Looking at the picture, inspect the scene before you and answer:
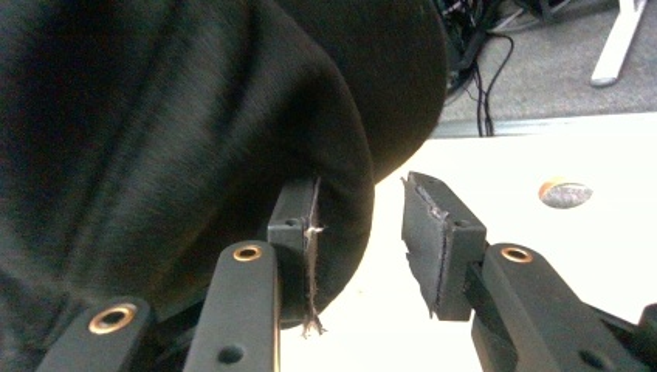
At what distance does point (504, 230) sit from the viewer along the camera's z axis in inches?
14.45

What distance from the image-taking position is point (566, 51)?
1.312m

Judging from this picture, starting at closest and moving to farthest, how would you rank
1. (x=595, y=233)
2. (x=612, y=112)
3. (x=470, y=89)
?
1. (x=595, y=233)
2. (x=612, y=112)
3. (x=470, y=89)

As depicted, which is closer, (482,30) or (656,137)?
(656,137)

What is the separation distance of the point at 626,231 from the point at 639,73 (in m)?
1.114

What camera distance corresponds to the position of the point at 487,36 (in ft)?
5.539

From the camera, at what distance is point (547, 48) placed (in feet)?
4.557

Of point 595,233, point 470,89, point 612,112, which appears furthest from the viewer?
point 470,89

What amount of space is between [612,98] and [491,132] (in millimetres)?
360

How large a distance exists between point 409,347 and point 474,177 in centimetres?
22.8

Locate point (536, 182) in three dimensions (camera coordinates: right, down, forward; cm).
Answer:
(24.0, -0.4, 38.5)

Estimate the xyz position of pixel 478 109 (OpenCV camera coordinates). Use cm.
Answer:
(62.4, -31.8, 139.7)

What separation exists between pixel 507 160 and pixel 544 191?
0.233 feet

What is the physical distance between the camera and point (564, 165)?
381 mm

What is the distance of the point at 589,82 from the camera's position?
3.768 ft

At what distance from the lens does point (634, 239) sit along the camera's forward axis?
0.295 metres

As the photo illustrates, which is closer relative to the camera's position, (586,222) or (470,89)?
(586,222)

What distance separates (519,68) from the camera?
1408 millimetres

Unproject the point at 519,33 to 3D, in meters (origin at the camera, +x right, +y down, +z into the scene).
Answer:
(0.900, -0.714, 1.567)

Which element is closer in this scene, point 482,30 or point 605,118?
point 605,118

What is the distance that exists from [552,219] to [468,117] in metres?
1.163

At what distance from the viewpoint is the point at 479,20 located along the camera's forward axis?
165.3 cm

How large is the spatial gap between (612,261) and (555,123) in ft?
3.334
